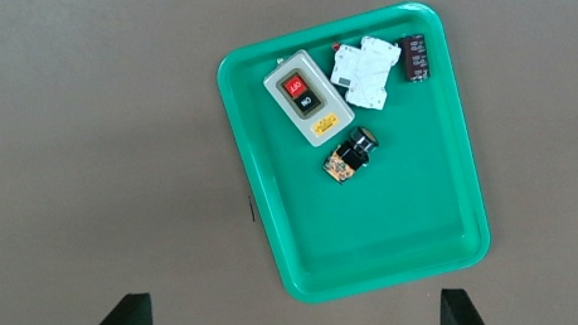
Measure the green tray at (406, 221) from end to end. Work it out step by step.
True size ≈ 33.1 cm
Edges: (322, 25), (389, 285)
Size in the image = √((389 − 322)² + (285 − 25)²) = 268 px
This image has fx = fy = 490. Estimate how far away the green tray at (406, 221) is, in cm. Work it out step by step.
Distance = focal length × true size ÷ size in the image = 490 × 33.1 ÷ 268 = 60.5 cm
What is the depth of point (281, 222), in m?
0.614
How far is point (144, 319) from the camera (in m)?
0.146
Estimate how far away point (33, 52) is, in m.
0.592
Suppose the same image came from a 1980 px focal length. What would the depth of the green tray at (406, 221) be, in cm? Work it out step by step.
Distance = focal length × true size ÷ size in the image = 1980 × 33.1 ÷ 268 = 244.5 cm
